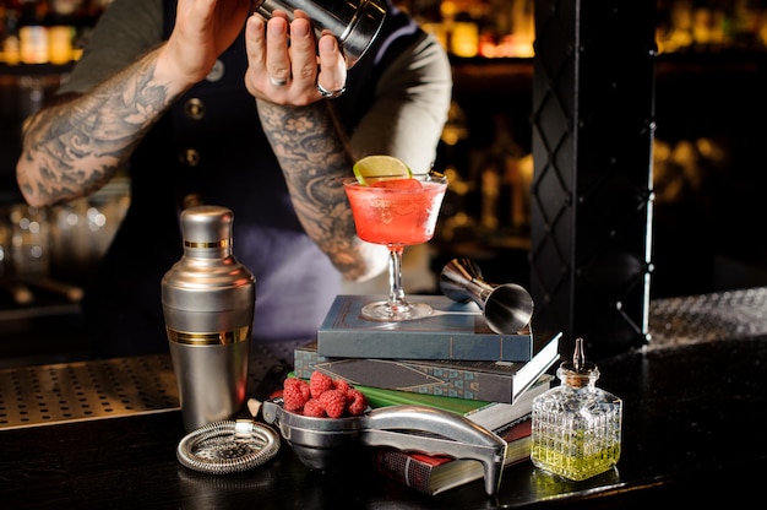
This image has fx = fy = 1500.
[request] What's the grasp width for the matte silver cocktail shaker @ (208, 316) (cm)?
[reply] 8
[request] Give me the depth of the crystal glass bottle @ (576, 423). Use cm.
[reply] 135
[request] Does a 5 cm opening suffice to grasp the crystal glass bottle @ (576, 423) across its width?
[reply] nope
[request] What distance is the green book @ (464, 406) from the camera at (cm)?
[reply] 137
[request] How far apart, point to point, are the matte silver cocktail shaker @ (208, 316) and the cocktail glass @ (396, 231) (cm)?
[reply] 21
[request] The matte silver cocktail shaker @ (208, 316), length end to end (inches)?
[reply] 8
